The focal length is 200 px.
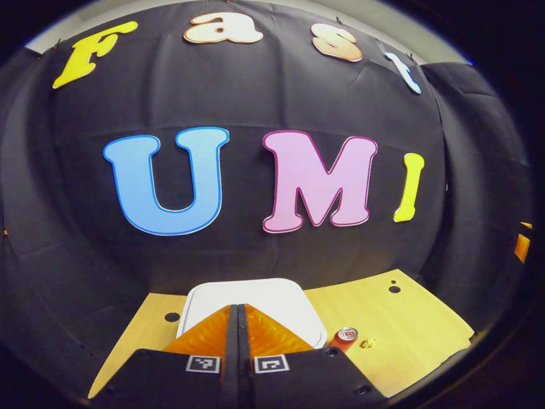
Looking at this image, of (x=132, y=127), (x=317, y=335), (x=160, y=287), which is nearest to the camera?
(x=317, y=335)

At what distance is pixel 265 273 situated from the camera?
618 millimetres

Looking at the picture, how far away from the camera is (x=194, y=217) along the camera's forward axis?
48.5cm

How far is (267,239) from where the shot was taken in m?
0.57

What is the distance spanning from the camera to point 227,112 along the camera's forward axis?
17.25 inches

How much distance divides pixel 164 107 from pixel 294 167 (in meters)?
0.39

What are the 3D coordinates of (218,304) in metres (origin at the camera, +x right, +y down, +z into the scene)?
(-0.084, 0.192, 0.285)

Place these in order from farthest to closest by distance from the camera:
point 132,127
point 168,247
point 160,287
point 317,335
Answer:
point 160,287 > point 168,247 > point 132,127 > point 317,335

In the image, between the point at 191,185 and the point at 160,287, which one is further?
the point at 160,287

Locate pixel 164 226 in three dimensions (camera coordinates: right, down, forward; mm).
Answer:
(-285, 67, 468)

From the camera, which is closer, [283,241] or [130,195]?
[130,195]

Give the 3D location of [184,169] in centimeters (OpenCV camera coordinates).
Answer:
(-21.3, -10.1, 44.5)

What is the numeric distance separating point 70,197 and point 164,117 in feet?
1.30

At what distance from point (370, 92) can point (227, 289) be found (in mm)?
790

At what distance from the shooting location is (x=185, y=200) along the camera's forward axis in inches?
18.37

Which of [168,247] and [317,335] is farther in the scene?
[168,247]

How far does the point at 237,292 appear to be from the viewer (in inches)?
12.79

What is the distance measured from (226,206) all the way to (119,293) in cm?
57.7

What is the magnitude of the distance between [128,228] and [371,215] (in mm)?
782

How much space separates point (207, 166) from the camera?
0.46 meters

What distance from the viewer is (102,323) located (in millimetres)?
446

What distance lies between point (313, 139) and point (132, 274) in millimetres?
760

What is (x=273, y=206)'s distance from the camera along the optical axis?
537 mm
